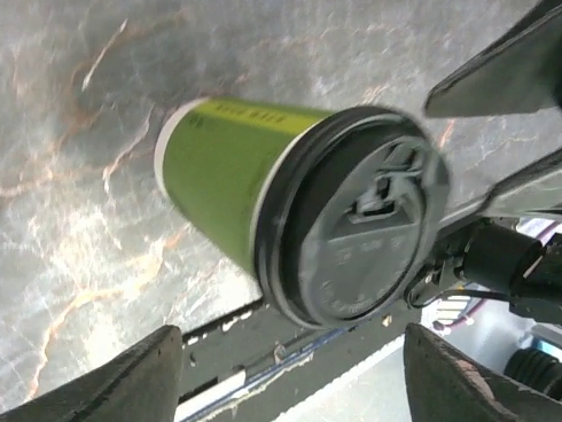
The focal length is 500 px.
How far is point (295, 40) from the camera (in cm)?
27.2
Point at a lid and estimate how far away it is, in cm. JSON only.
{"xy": [368, 173], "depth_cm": 16.5}
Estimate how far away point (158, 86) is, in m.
0.230
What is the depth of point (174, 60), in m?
0.231
